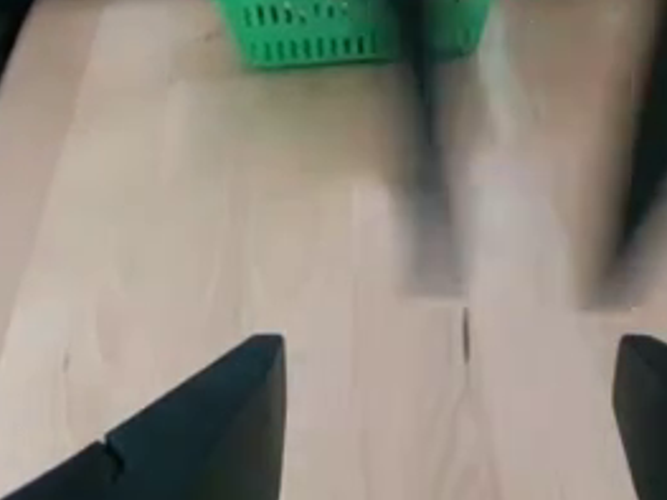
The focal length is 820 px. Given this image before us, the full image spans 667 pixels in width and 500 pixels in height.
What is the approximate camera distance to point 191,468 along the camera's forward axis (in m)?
0.070

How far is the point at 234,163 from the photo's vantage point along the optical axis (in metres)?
0.401

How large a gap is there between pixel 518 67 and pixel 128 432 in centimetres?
39.5

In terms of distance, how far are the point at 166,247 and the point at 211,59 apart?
5.47 inches

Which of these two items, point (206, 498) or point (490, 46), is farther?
point (490, 46)

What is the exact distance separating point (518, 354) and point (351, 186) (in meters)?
0.116

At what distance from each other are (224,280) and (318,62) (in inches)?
5.95

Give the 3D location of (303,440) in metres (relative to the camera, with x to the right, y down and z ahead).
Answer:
(-0.010, 0.068, 0.299)

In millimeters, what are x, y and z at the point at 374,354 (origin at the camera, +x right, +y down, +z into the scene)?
(16, 40, 321)

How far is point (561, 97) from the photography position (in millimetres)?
414

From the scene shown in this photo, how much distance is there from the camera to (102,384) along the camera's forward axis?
32.3 cm

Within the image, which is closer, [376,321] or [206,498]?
[206,498]

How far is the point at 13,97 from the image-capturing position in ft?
1.479

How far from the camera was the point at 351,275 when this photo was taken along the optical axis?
13.72 inches

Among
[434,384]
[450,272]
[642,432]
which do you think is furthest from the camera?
[450,272]

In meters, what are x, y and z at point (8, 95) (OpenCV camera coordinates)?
(-0.174, -0.083, 0.453)

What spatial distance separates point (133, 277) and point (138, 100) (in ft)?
0.410

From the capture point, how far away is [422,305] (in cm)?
33.5

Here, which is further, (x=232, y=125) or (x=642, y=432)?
(x=232, y=125)

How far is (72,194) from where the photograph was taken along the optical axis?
15.63 inches

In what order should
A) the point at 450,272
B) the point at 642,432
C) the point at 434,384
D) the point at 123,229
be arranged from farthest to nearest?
the point at 123,229 → the point at 450,272 → the point at 434,384 → the point at 642,432

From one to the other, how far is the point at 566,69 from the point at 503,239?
129 millimetres

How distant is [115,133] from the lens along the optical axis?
42.3cm
